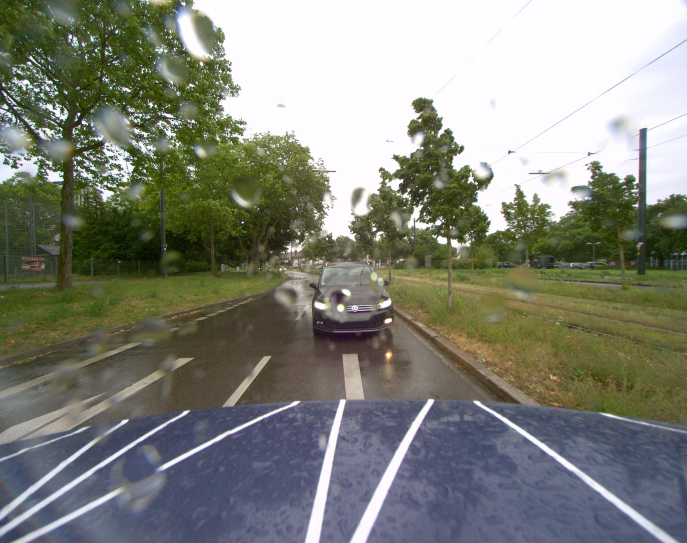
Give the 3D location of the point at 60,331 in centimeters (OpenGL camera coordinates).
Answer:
(-683, -146, -629)

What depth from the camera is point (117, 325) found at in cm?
726

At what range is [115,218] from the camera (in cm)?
2130

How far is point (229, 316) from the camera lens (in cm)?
913

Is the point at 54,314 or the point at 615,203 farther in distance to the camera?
the point at 615,203

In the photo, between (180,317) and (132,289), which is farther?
(132,289)

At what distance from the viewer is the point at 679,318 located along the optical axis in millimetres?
7271

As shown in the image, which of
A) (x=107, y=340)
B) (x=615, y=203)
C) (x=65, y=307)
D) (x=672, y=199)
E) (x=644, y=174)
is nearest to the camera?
(x=107, y=340)

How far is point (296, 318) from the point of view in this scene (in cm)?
838

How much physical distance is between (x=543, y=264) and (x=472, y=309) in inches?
1627

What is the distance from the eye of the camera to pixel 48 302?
8367mm

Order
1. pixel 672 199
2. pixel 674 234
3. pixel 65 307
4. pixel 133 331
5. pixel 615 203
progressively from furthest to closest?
pixel 672 199, pixel 674 234, pixel 615 203, pixel 65 307, pixel 133 331

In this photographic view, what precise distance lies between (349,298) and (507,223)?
17.1 metres

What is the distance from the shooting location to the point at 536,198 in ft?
53.2

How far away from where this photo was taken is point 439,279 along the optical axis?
80.7ft

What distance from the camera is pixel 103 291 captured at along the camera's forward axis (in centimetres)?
1158

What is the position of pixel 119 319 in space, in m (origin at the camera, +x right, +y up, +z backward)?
(-6.62, -1.40, -7.70)

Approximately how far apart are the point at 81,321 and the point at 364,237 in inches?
657

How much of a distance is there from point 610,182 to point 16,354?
2055cm

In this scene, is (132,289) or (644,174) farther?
(644,174)

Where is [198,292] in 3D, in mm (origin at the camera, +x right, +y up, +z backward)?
(-7625, -1112, -13708)

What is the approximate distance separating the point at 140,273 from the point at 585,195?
32.3 m

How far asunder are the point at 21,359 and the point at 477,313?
989cm
